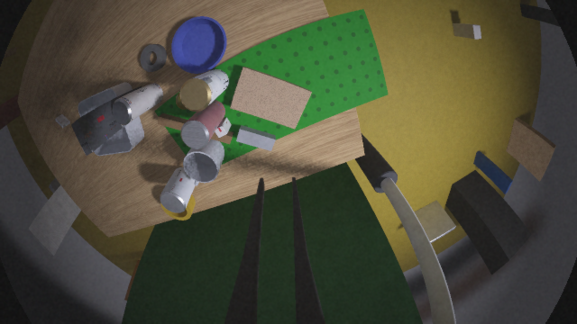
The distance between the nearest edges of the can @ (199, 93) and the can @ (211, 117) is 15 millimetres.
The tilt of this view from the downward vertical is 34°.
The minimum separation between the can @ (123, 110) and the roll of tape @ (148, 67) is 29 millimetres.
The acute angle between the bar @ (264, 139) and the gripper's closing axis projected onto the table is 23°.
